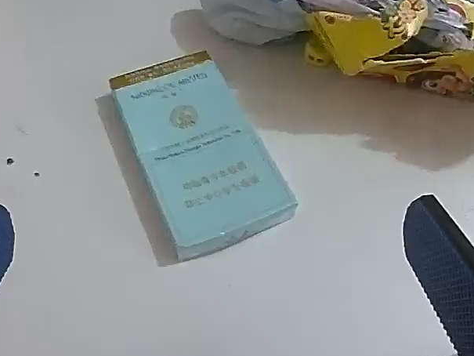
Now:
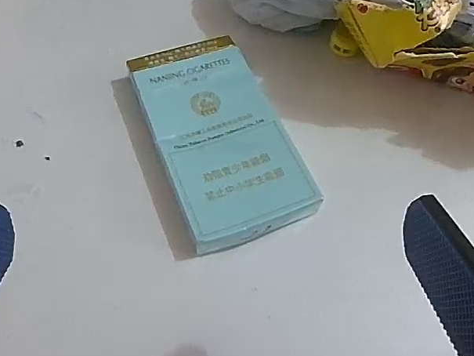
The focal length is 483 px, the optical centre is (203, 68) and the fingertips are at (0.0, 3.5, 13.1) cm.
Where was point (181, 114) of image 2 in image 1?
[161, 127]
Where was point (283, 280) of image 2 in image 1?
[263, 282]
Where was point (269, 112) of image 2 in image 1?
[244, 122]
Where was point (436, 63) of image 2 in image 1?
[408, 68]
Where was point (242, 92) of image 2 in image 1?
[218, 105]
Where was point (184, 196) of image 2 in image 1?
[165, 205]
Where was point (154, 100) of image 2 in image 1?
[135, 115]
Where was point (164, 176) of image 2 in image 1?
[146, 186]
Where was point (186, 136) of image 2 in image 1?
[165, 148]
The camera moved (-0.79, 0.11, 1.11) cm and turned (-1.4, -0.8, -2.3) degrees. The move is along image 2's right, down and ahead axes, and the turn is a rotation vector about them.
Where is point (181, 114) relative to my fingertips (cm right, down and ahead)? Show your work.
In image 1: (161, 127)
Lens distortion: small
With the camera's turn undone = (161, 127) rotated by (1.4, 0.8, 2.3) degrees = (166, 113)
Disparity in x = 166 - 181 = -15 px
Pixels from centre = 166 - 203 = -37 px
Depth = (focal length * move right - pixels from centre * move ahead) / disparity = (483 * (-0.79) - (-37) * 1.11) / (-15) = (-381.57 - (-41.07)) / (-15) = -340.5 / (-15) = 22.7 cm
Right of the camera = (x - centre x) * depth / focal length = (181 - 203) * 22.7 / 483 = -1.0 cm
Down from the camera = (y - centre y) * depth / focal length = (114 - 68) * 22.7 / 483 = 2.2 cm
From the fingertips = (right, down, depth) - fingertips = (-1.0, 2.2, 22.7) - (0.0, 3.5, 13.1) = (-1.0, -1.3, 9.6) cm
Between the fingers? no
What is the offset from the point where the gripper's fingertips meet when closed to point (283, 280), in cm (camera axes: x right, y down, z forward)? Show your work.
In image 1: (263, 282)
Lens distortion: too large to triangulate
Estimated depth ≈ 17.5 cm
Right of the camera ≈ 3.1 cm
Down from the camera ≈ 8.3 cm
From the fingertips = (right, down, depth) - fingertips = (3.1, 8.3, 17.5) - (0.0, 3.5, 13.1) = (3.1, 4.8, 4.4) cm
Between the fingers? no
